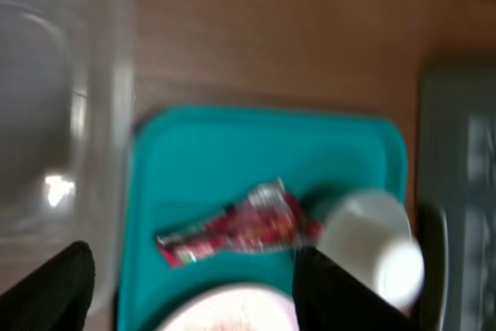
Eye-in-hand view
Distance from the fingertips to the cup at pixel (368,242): 25.8 cm.
